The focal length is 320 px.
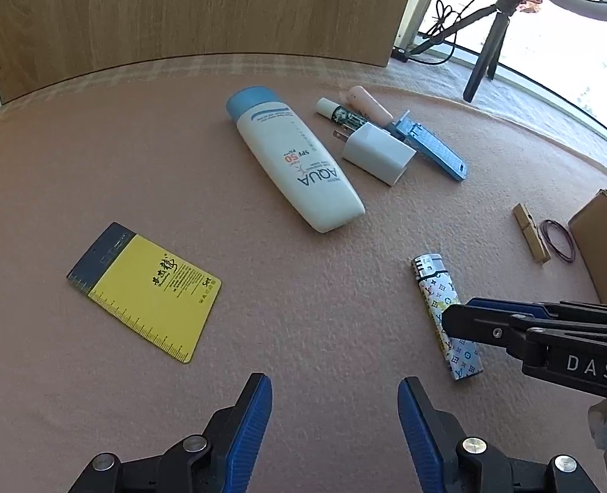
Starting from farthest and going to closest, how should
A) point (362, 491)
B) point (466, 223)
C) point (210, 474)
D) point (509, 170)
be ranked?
point (509, 170), point (466, 223), point (362, 491), point (210, 474)

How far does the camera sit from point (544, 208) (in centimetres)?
27.3

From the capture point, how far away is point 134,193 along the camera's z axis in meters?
0.204

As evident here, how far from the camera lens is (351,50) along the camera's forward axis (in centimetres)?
35.5

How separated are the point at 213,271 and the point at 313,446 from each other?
0.358 feet

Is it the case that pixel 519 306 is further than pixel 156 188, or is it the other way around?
pixel 156 188

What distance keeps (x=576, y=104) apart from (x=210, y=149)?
0.844 m

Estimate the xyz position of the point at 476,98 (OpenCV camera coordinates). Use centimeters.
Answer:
(24.4, -23.0, 39.2)

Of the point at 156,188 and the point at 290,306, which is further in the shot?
the point at 156,188

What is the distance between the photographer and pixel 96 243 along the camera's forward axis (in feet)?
0.584

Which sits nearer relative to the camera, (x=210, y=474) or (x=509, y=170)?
(x=210, y=474)

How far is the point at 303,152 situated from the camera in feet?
0.679

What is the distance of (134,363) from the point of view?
144mm

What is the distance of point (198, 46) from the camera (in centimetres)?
32.3

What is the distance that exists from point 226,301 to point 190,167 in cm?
11.0

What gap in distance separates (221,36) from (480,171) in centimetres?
32.5

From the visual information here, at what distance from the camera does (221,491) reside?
5.8cm

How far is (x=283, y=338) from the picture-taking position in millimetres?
164

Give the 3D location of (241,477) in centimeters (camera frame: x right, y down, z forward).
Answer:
(-1.9, 6.0, 6.9)

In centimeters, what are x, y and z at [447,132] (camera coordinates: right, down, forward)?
(14.7, -12.5, 30.3)

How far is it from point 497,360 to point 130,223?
25.5cm

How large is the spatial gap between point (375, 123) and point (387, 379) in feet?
0.707

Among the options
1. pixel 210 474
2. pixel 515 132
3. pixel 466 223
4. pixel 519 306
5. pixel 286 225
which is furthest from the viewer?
pixel 515 132
